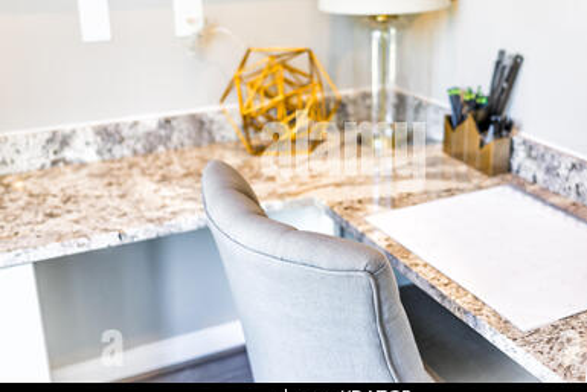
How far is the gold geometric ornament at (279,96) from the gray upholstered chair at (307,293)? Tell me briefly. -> Best guess: 0.83 m.
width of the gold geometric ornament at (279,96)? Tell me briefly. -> Close to 0.24 m.
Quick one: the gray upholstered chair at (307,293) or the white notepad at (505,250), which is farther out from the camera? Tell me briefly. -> The white notepad is further away.
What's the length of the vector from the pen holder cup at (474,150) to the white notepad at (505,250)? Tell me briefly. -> Estimated: 0.40 m.
